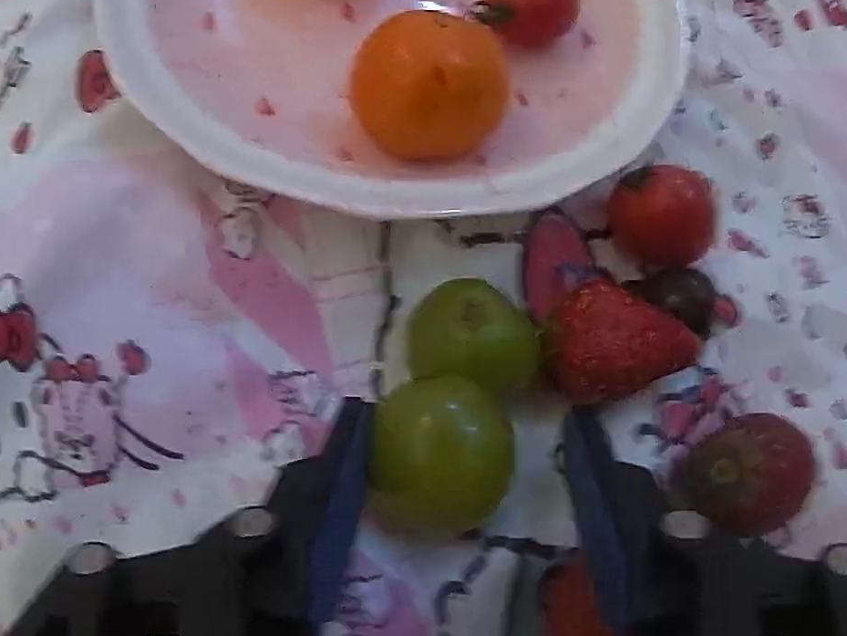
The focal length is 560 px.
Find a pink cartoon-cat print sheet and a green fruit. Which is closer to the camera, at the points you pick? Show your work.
Pink cartoon-cat print sheet: at (14, 333), depth ≈ 10.1 cm
Green fruit: at (464, 328), depth ≈ 12.4 cm
Comparison: 10.1 < 12.4
Answer: pink cartoon-cat print sheet
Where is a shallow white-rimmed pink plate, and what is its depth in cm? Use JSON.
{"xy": [232, 53], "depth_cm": 15.6}
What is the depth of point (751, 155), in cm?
18.4
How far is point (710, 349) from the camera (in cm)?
15.2
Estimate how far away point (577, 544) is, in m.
0.118
